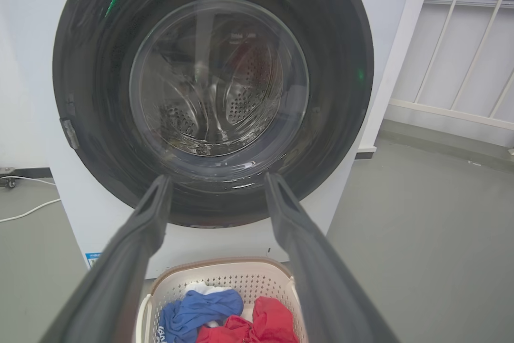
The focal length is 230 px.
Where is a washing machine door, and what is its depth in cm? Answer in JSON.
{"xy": [335, 95], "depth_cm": 39.3}
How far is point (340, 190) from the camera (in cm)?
55.5
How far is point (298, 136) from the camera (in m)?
0.444
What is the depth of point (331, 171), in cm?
45.4
